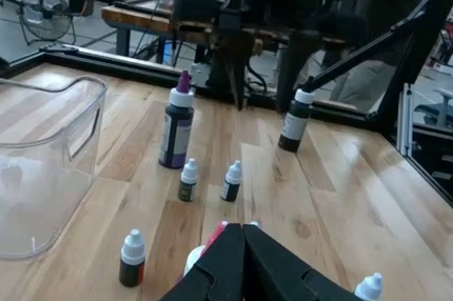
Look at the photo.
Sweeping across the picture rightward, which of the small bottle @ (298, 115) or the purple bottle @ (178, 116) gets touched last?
The small bottle.

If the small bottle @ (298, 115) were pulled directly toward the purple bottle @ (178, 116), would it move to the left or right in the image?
Left.

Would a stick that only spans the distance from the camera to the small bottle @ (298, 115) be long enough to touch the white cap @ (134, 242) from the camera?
Yes.

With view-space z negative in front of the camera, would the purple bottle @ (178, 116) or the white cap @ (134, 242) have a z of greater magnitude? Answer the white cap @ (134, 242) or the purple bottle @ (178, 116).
The purple bottle.

